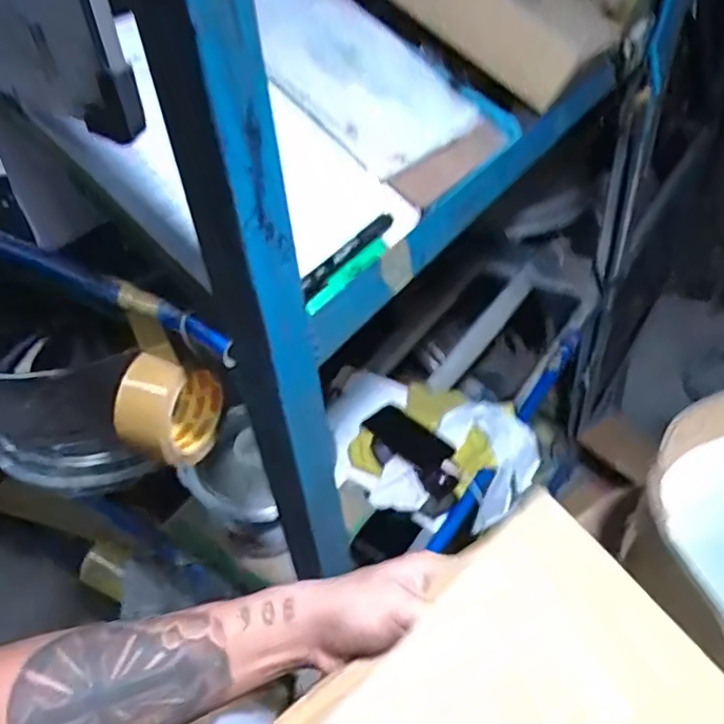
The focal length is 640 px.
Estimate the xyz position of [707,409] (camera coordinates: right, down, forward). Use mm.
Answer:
(393, 54, 726)

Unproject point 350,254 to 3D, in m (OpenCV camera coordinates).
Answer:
(-0.010, -0.093, 0.553)

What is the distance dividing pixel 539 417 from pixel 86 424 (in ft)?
4.16

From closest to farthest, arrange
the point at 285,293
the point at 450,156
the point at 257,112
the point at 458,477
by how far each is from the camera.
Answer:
the point at 257,112
the point at 285,293
the point at 450,156
the point at 458,477

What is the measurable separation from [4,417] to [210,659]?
2.834 feet

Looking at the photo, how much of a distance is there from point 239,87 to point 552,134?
545 millimetres

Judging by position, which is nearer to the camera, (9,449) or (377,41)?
(377,41)

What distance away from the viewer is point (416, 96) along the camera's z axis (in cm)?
83.3

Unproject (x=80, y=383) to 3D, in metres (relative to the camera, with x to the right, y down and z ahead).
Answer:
(-0.443, 0.034, 1.005)

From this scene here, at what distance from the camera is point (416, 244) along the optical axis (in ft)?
1.95

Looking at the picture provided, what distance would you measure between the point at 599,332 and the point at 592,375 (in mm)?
203

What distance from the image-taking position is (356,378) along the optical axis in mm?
1245

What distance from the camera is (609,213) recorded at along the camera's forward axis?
4.489 ft

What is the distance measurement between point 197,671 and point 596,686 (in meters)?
0.29

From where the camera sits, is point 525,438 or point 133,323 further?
point 525,438

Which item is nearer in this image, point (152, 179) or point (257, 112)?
point (257, 112)

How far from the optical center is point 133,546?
5.420 ft

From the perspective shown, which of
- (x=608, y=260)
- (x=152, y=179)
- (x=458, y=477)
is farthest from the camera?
(x=608, y=260)

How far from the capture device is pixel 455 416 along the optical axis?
3.751 ft

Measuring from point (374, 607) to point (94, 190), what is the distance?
432 millimetres

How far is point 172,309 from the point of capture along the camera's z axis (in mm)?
514

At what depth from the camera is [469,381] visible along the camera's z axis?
1.80 metres

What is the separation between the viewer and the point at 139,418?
54.9 centimetres
